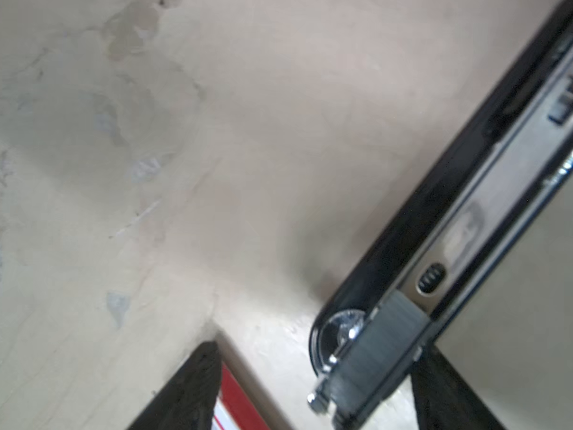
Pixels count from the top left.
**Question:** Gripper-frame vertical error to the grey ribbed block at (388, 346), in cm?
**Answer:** up by 1.0 centimetres

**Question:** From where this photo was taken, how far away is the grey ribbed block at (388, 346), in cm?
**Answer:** 8.8 centimetres

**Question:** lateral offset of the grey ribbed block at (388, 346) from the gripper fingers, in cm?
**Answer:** right by 2.1 centimetres

